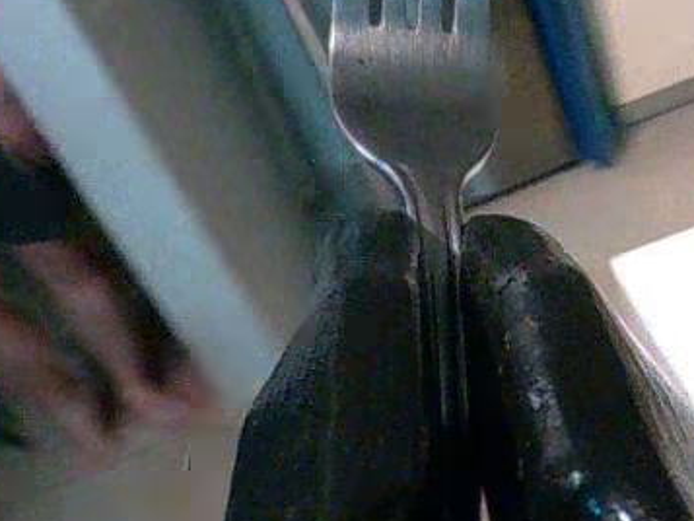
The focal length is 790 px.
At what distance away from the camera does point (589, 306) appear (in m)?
0.071

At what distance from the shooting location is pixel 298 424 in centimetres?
6.2

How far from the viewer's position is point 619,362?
65 mm

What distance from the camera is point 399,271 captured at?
0.077 metres

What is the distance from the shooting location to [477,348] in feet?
0.246

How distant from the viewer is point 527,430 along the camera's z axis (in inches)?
2.47

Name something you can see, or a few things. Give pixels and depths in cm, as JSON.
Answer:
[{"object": "fork", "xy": [416, 34], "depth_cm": 11.3}]

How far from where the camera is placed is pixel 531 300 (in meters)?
0.071

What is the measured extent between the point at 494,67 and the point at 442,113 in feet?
0.037

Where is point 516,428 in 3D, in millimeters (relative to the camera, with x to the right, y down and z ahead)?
(14, 13, 64)

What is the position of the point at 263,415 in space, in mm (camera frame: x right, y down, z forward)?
(-7, 12, 66)

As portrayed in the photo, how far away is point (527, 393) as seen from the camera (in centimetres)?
6.4
